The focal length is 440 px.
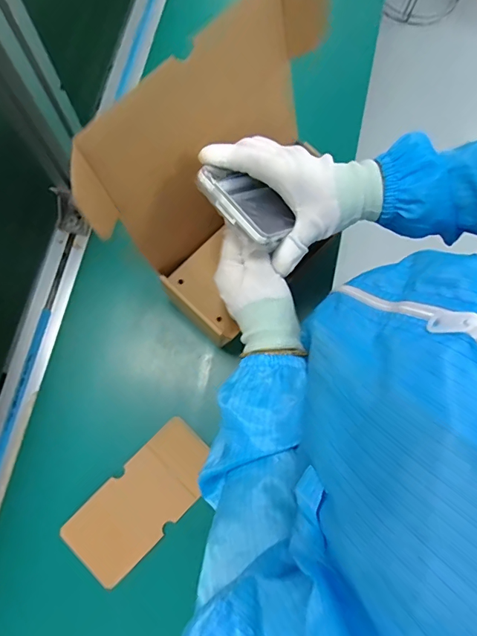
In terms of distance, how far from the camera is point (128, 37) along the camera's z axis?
1.999 ft

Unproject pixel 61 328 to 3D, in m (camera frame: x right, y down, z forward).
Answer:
(-0.207, 0.012, 0.509)

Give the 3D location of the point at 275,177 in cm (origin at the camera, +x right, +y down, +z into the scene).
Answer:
(3.0, -11.5, 35.8)

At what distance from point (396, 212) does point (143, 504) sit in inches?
15.05

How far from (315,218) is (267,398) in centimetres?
15.3

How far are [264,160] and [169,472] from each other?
0.333 m

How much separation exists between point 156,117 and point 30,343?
0.304m

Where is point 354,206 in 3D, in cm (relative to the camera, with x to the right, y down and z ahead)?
(9.8, -9.4, 36.8)

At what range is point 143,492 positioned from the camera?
46.4 centimetres

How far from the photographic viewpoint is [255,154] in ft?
1.159

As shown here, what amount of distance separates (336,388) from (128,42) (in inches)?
23.54

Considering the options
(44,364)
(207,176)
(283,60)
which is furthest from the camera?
(44,364)

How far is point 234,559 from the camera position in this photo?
30.9 cm

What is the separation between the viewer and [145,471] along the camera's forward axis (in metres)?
0.469

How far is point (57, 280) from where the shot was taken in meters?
0.522

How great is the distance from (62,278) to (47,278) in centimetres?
1.9

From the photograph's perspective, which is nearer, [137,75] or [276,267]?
[276,267]

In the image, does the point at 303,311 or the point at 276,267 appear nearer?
the point at 276,267

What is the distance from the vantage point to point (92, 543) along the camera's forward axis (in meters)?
0.451

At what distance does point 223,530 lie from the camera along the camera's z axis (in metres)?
0.322

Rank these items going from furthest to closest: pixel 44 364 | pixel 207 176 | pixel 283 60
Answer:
pixel 44 364
pixel 283 60
pixel 207 176

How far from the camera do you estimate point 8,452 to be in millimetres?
478

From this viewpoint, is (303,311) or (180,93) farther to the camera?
(303,311)
